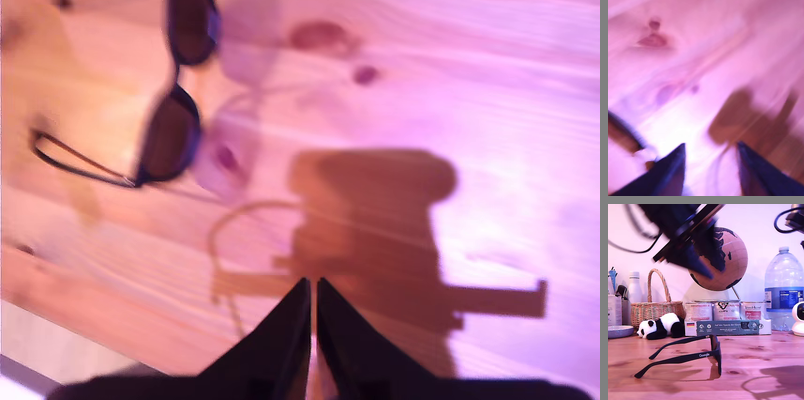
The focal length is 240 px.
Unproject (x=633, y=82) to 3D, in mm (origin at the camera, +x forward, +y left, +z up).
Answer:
(305, 92, 20)

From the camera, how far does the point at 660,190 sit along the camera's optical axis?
8.7 centimetres

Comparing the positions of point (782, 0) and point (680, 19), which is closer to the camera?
point (680, 19)

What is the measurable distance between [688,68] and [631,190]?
26.3cm

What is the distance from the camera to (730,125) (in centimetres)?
32.9

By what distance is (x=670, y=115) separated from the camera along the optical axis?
30.7 centimetres

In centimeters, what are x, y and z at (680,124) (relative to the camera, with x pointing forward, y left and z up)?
(30.7, 3.2, -3.4)

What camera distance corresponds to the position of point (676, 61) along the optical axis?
0.335m

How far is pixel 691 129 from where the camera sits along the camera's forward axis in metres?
0.309

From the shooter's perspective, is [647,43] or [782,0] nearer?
[647,43]

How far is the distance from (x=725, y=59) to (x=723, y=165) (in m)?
0.154

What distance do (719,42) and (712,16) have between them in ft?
0.151

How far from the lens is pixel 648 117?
297mm

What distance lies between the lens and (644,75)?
0.313 m

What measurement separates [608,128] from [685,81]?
114 mm

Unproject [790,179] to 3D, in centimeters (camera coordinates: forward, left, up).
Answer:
(9.1, -3.1, -3.0)

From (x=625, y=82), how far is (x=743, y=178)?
22.8 cm

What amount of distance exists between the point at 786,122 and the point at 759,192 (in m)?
0.283

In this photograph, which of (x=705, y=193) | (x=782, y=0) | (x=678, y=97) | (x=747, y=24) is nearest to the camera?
(x=705, y=193)

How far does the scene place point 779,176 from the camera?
0.093 m

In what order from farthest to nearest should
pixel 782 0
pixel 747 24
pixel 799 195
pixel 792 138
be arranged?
pixel 782 0 → pixel 747 24 → pixel 792 138 → pixel 799 195

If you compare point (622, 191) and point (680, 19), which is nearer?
point (622, 191)

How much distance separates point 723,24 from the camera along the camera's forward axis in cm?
38.3
